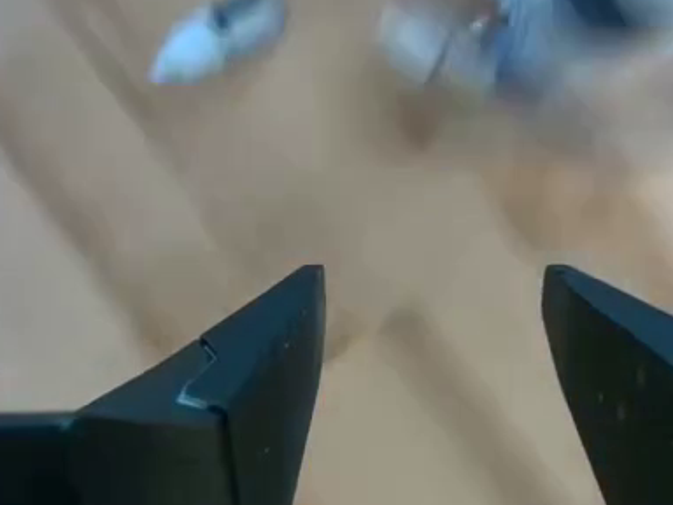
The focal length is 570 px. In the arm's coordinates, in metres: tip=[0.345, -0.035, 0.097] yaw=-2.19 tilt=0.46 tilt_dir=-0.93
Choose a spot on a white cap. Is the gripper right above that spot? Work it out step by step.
White cap: pixel (414, 35)
Spot straight below the gripper: (378, 273)
Gap right in the image ≈ 0.011 m
Gap up in the image ≈ 0.088 m
Image right, in the arm's axes = (cos(yaw), sin(yaw)) = (cos(-2.19), sin(-2.19)) = (-0.580, -0.814)
Image up, in the arm's axes = (-sin(yaw), cos(yaw)) = (0.814, -0.580)
Move = gap right · image right + gap up · image up = 0.011 · (-0.580, -0.814) + 0.088 · (0.814, -0.580) = (0.065, -0.060) m
Goal = tip + move = (0.345, -0.035) + (0.065, -0.060) = (0.410, -0.095) m
Distance to move = √(0.065² + (-0.060)²) = 0.088 m
Lined up (within 0.02 m)? 0.088 ≥ 0.02, so no
